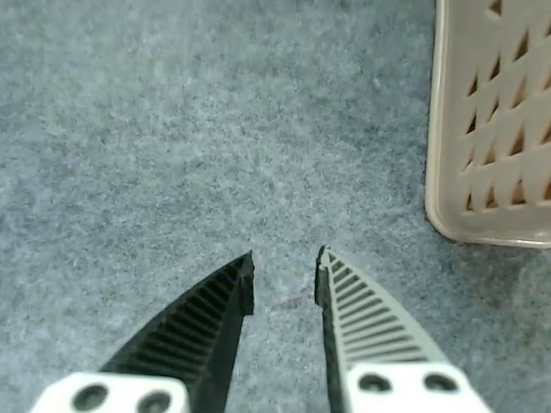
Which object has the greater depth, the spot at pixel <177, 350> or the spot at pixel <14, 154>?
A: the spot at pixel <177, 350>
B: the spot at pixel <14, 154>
B: the spot at pixel <14, 154>

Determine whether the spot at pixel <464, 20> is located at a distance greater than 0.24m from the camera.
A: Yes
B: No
B: No

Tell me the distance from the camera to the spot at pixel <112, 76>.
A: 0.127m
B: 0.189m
B: 0.189m

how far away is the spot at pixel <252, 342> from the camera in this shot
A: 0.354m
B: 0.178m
B: 0.178m

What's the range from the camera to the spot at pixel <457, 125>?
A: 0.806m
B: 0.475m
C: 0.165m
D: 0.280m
C: 0.165m

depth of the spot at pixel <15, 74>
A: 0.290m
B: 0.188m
B: 0.188m

